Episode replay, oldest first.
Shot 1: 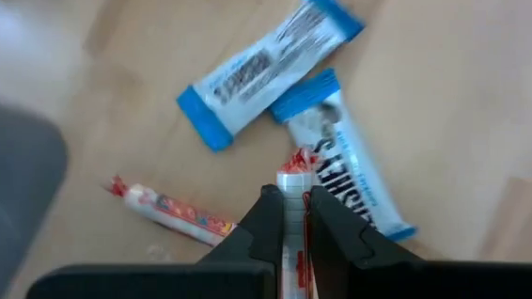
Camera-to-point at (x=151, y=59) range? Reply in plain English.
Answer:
Relative to the camera, the point at (x=151, y=59) sits at a depth of 15 centimeters.
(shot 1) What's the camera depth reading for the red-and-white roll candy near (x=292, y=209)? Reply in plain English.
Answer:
The distance from the camera to the red-and-white roll candy near (x=292, y=209) comes out to 10 centimeters.
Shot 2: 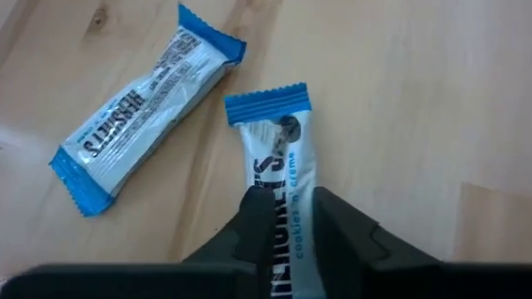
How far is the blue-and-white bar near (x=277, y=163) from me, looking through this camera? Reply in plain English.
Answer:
The camera is separated from the blue-and-white bar near (x=277, y=163) by 10 centimeters.
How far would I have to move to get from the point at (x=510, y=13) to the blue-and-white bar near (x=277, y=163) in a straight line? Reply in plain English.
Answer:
The estimated distance from the blue-and-white bar near (x=277, y=163) to the point at (x=510, y=13) is 11 centimeters.
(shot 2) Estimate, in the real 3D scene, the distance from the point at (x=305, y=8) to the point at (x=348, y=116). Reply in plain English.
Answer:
Straight-line distance, the point at (x=305, y=8) to the point at (x=348, y=116): 5 centimeters.
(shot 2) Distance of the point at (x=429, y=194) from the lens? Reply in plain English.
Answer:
The point at (x=429, y=194) appears at a camera distance of 11 centimeters.
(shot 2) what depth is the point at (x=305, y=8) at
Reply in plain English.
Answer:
The distance between the lens and the point at (x=305, y=8) is 13 centimeters.
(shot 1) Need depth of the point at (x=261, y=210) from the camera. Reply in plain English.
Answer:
The distance from the camera to the point at (x=261, y=210) comes out to 8 centimeters.
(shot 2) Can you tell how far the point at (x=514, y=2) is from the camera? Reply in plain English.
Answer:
Relative to the camera, the point at (x=514, y=2) sits at a depth of 12 centimeters.
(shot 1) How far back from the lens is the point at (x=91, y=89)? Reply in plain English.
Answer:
The point at (x=91, y=89) lies at roughly 15 centimeters from the camera.
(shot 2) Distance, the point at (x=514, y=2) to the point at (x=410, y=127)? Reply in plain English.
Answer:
Measured point to point, the point at (x=514, y=2) and the point at (x=410, y=127) are 7 centimeters apart.
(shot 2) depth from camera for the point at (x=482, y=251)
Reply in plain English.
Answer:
The z-distance from the camera to the point at (x=482, y=251) is 10 centimeters.
